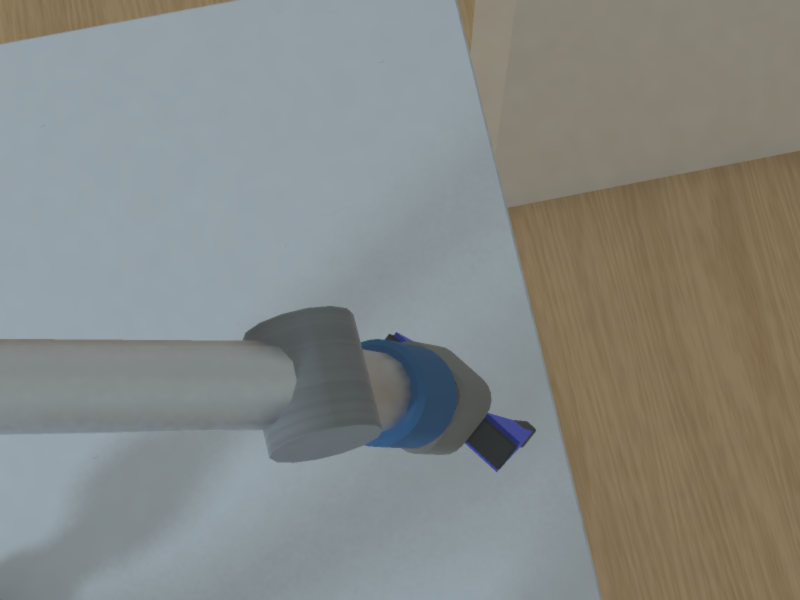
Q: What's the range from the camera to the point at (x=388, y=345)? [inches] Answer in a sentence.
A: The point at (x=388, y=345) sits about 35.0 inches away.
Q: What's the 3D distance the point at (x=444, y=441) to the point at (x=501, y=411)? [inches] Answer in a sentence.
A: I'd say 18.7 inches.
Q: Given the point at (x=282, y=324) and the point at (x=43, y=102), return the one farther from the camera. Tell me briefly.
A: The point at (x=43, y=102), by depth.
Q: camera to the point at (x=454, y=369) distance pls
[inches] Tell me briefly.
A: Roughly 36.7 inches.
Q: Which of the point at (x=501, y=411) and the point at (x=444, y=441) is at the greater distance from the camera? Tell me briefly.
A: The point at (x=501, y=411).
Q: What is the direct line distance between the point at (x=388, y=345) and the point at (x=43, y=82)? [inches] Tell me briefly.
A: Best guess: 27.5 inches.
Q: distance from camera to the point at (x=43, y=82)? [inches] Tell me briefly.
A: Somewhere near 58.7 inches.
